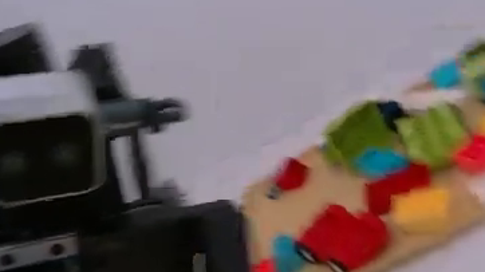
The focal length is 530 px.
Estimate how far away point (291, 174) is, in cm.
67.1
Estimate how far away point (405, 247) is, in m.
0.467
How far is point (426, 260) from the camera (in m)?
0.449
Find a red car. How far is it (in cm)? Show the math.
Pixel: (343, 239)
Opposite edges: (322, 261), (370, 213)
Size in the image = √((370 − 322)² + (261 − 213)²) = 68 px
Actual size ≈ 6.4 cm
Distance = focal length × actual size ÷ size in the image = 530 × 6.4 ÷ 68 = 49.9 cm
